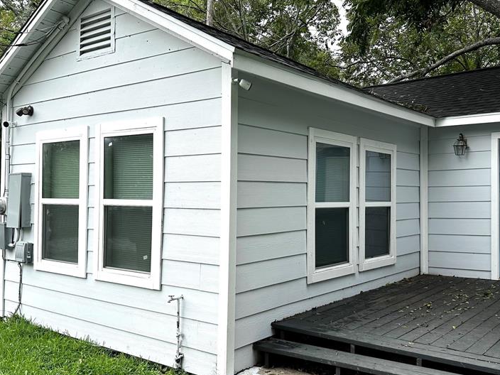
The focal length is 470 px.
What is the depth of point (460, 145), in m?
6.52
